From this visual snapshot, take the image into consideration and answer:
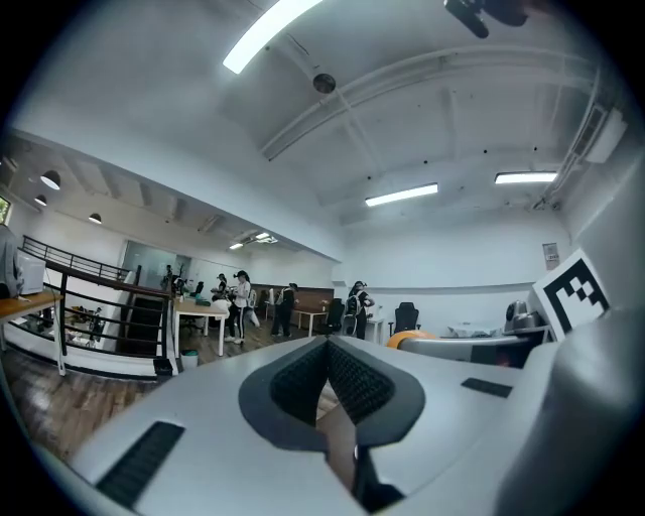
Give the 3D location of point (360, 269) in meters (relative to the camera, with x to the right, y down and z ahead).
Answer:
(0.942, 0.258, 4.002)

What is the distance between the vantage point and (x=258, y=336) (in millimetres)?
3490

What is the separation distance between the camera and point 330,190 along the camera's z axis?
3.289 meters

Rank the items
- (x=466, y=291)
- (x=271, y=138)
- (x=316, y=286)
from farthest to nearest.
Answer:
(x=316, y=286) > (x=466, y=291) > (x=271, y=138)

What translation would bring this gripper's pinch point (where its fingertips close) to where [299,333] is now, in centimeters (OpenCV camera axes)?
(-76.0, 214.3, 418.0)

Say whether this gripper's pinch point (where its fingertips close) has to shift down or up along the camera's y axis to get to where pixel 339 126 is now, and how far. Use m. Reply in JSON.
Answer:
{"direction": "up", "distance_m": 2.060}

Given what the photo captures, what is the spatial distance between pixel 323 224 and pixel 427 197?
2.462 metres

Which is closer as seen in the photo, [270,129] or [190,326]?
[270,129]

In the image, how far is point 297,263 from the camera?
18.452 ft

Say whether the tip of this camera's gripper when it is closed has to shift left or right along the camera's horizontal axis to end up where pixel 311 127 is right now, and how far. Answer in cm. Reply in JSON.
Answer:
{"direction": "left", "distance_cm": 19.2}

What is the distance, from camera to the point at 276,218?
2533 mm

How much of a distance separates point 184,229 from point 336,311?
6.460 metres

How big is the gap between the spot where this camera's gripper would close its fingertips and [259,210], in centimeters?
254.4

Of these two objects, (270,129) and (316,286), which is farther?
(316,286)

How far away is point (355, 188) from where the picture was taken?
310.5 centimetres

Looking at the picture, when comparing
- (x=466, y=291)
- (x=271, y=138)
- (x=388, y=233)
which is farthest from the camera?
(x=388, y=233)

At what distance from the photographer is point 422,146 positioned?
1860 mm

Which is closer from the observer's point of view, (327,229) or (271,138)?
(271,138)

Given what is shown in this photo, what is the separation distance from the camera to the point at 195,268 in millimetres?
5248

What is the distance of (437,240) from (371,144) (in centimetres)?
247.6

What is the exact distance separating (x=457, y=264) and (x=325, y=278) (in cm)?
353.1

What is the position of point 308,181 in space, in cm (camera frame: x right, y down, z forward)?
(-34.9, -170.1, 309.8)

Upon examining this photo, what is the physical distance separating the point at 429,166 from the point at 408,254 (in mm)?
1943

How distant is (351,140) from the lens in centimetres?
206.8

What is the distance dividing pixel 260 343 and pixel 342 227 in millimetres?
3645

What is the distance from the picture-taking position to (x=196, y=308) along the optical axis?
203.1cm

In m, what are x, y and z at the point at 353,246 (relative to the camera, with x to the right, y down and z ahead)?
(0.803, -0.385, 4.277)
